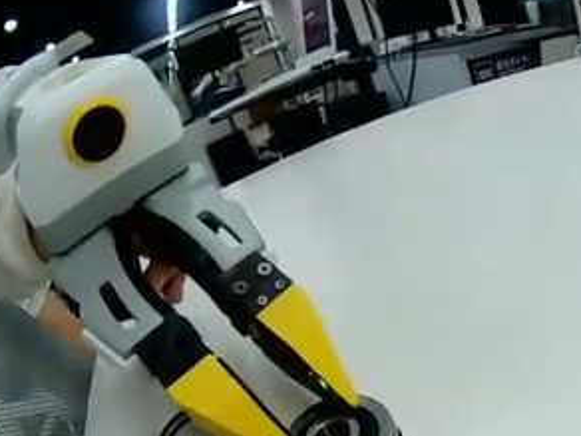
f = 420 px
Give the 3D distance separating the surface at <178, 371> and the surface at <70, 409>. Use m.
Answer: 0.193
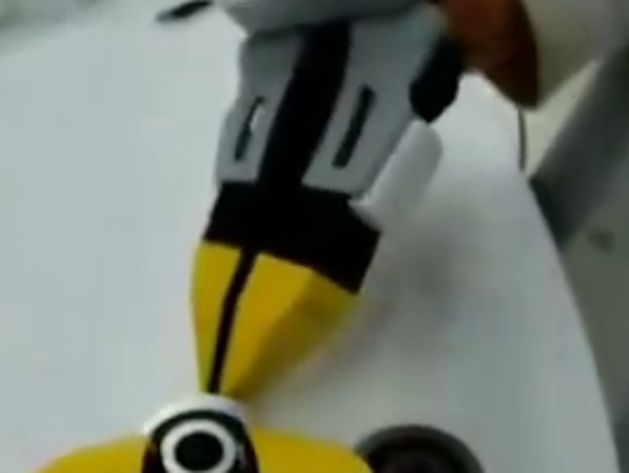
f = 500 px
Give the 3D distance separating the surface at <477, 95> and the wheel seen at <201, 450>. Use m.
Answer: 0.359
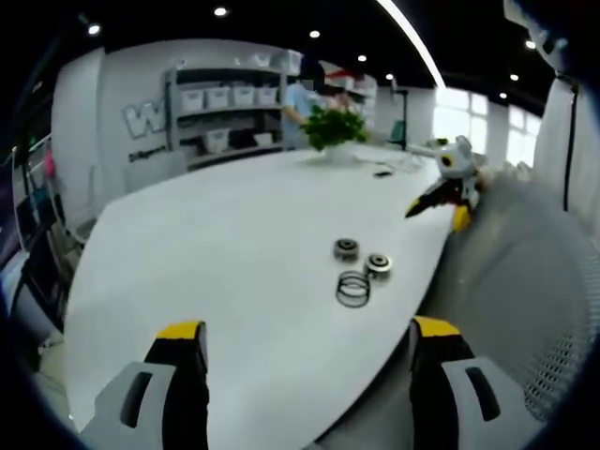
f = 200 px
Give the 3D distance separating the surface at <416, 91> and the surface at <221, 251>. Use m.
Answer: 5.684
